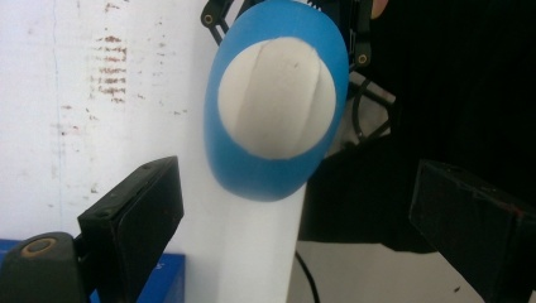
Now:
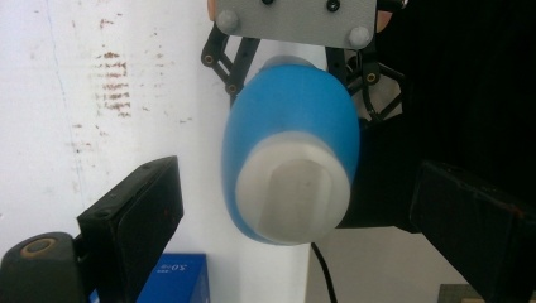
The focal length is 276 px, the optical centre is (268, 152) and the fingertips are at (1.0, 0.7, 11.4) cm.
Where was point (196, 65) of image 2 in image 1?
[197, 57]
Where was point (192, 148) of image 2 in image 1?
[184, 141]
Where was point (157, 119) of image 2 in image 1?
[151, 108]
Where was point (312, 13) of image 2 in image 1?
out of view
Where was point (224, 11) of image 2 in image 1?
out of view
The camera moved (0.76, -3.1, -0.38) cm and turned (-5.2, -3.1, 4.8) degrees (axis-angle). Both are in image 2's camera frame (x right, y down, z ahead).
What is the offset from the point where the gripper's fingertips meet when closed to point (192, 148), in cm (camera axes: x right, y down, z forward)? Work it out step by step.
Match in image 1: (184, 141)
Lens distortion: small
Without the rotation = (184, 141) rotated by (5.2, 3.1, -4.8) degrees = (198, 123)
Disparity in y = 123 - 148 = -25 px
Pixels from centre = 123 - 152 = -29 px
Depth = (focal length · move down - pixels from centre · move ahead) / disparity = (276 · (-3.1) - (-29) · (-0.38)) / (-25) = (-855.6 - 11.02) / (-25) = -866.62 / (-25) = 34.7 cm
Right of the camera = (x - centre x) · depth / focal length = (192 - 268) · 34.7 / 276 = -9.6 cm
Down from the camera = (y - centre y) · depth / focal length = (148 - 152) · 34.7 / 276 = -0.5 cm
From the fingertips = (right, down, depth) - fingertips = (-9.6, -0.5, 34.7) - (1.0, 0.7, 11.4) = (-10.6, -1.2, 23.3) cm
If I closed now, would that point be between the fingertips? no
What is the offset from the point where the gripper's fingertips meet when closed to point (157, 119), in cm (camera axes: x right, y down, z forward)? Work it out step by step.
Match in image 1: (151, 108)
Lens distortion: small
Without the rotation = (151, 108) rotated by (5.2, 3.1, -4.8) degrees = (162, 93)
Disparity in y = 93 - 119 = -26 px
Pixels from centre = 93 - 152 = -59 px
Depth = (focal length · move down - pixels from centre · move ahead) / disparity = (276 · (-3.1) - (-59) · (-0.38)) / (-26) = (-855.6 - 22.42) / (-26) = -878.02 / (-26) = 33.8 cm
Right of the camera = (x - centre x) · depth / focal length = (157 - 268) · 33.8 / 276 = -13.6 cm
Down from the camera = (y - centre y) · depth / focal length = (119 - 152) · 33.8 / 276 = -4.0 cm
From the fingertips = (right, down, depth) - fingertips = (-13.6, -4.0, 33.8) - (1.0, 0.7, 11.4) = (-14.6, -4.7, 22.4) cm
If I closed now, would that point be between the fingertips? no
